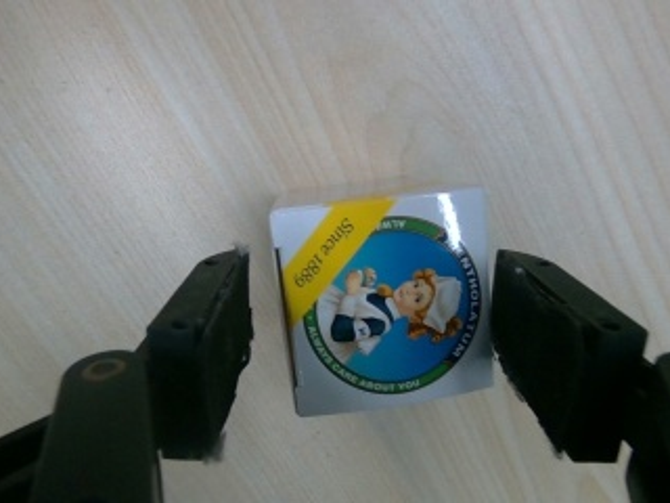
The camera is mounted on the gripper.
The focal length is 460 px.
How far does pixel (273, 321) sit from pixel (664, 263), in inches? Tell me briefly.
The distance separating pixel (664, 263) and pixel (273, 321) is roughly 5.8 inches.

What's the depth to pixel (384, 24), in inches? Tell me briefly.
Pixel (384, 24) sits 5.7 inches from the camera.

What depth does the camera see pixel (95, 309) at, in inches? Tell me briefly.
Pixel (95, 309) sits 6.1 inches from the camera.

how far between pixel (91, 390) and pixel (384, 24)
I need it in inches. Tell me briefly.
The Euclidean distance from pixel (91, 390) to pixel (384, 24) measures 5.2 inches.

